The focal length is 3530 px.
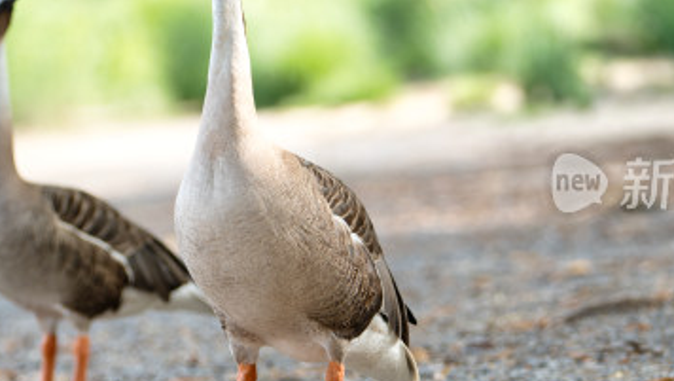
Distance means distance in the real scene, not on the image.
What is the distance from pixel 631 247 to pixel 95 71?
25391 mm

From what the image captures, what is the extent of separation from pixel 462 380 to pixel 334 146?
70.8 ft

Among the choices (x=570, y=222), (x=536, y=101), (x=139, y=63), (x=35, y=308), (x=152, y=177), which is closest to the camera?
(x=35, y=308)

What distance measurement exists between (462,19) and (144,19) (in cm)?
441

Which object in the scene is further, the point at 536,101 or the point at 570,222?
the point at 536,101

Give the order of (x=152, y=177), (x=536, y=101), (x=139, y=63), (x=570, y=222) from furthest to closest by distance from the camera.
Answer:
(x=139, y=63) → (x=536, y=101) → (x=152, y=177) → (x=570, y=222)

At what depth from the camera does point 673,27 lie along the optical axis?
42.5m

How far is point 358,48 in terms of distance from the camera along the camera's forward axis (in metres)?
47.1

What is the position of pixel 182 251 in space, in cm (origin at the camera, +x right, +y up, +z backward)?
(-46, -18, -1044)

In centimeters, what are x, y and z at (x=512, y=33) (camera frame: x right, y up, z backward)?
(218, 195, -4400)

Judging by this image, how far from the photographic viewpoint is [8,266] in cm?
1352

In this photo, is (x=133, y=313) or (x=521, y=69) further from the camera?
(x=521, y=69)

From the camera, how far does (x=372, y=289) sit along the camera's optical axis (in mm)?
10886

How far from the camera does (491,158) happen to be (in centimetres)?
3069

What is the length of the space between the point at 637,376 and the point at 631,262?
18.7 feet

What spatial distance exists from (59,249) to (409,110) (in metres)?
28.0

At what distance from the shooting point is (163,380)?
14861 mm

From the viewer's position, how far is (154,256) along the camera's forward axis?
14.1 meters

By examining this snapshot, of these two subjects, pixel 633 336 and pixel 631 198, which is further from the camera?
pixel 631 198

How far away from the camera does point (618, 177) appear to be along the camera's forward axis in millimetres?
25900

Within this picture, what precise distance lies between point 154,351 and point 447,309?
4.94 ft

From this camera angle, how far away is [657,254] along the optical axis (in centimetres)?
1862

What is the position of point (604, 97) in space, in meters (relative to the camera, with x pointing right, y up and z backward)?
(2.97, 1.03, -39.25)
